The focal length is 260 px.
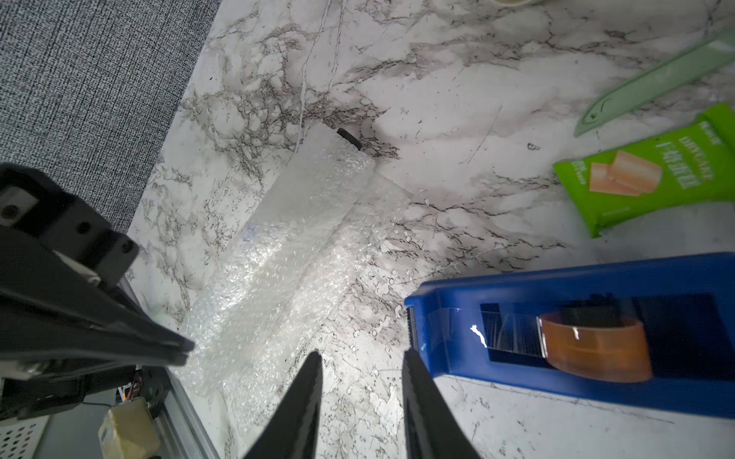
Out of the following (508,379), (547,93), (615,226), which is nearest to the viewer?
(508,379)

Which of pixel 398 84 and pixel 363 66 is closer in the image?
pixel 398 84

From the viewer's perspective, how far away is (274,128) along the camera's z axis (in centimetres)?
38.3

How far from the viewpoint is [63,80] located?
1.624 ft

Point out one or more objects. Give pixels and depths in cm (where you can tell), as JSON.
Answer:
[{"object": "bubble wrap", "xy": [286, 258], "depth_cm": 27.0}, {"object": "wine bottle", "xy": [349, 138]}]

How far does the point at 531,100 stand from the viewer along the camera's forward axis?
8.52 inches

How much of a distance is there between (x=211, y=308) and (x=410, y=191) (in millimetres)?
240

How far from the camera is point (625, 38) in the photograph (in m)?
0.192

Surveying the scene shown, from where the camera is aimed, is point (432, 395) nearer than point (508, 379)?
Yes

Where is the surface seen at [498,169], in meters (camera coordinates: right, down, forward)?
(0.119, -0.042, 0.218)

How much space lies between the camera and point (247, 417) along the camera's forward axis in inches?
11.70

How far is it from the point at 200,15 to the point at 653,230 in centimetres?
85.3

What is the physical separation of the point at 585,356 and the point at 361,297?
0.568 ft

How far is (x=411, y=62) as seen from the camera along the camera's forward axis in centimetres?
28.3

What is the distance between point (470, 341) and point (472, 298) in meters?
0.024

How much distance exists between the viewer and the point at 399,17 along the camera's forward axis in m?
0.305

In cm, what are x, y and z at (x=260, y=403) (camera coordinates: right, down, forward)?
(-11.0, 19.2, 29.1)

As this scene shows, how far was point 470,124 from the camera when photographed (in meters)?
0.237
